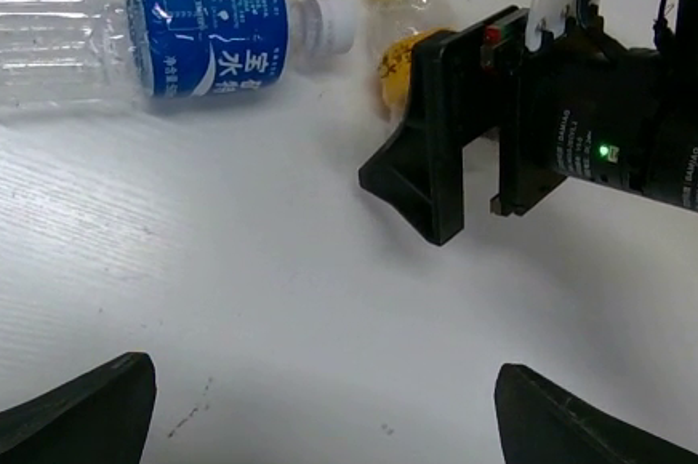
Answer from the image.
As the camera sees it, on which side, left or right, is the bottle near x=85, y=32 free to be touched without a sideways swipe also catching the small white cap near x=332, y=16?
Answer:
left
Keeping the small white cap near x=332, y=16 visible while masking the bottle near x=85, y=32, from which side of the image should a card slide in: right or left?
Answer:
left
